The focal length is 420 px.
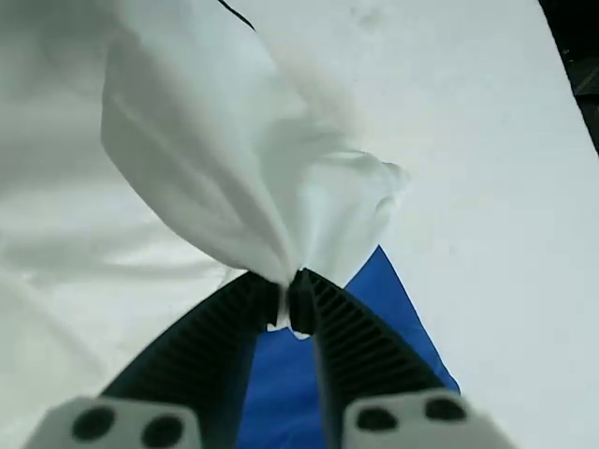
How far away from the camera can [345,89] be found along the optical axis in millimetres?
265

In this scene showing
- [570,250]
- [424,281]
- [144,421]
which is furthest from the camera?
[570,250]

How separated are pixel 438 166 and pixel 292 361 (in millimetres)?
169

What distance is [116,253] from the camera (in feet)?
0.72

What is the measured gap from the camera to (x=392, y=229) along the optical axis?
11.46 inches

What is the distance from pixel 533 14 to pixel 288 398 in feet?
1.08

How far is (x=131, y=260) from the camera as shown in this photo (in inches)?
8.74

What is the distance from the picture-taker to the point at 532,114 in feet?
1.10

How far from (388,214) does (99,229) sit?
0.571 ft

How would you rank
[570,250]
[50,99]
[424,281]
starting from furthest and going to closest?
1. [570,250]
2. [424,281]
3. [50,99]

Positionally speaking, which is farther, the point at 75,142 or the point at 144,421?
the point at 75,142

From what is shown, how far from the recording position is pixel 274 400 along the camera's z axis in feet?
0.79

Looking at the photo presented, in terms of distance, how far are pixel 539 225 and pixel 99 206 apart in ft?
1.08

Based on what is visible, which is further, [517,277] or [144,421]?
[517,277]

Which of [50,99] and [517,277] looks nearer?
[50,99]

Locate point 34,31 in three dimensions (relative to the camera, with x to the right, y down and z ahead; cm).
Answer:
(-12.8, -9.0, 19.4)

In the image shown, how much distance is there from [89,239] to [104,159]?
0.135ft

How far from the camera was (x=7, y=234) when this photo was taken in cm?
19.8

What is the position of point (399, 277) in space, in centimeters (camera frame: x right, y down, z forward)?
(6.3, 3.7, 29.8)

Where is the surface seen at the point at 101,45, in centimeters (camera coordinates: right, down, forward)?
(-10.1, -8.7, 20.5)

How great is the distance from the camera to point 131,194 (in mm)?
218

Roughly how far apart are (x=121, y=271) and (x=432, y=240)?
207mm

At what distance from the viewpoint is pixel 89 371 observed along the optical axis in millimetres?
220
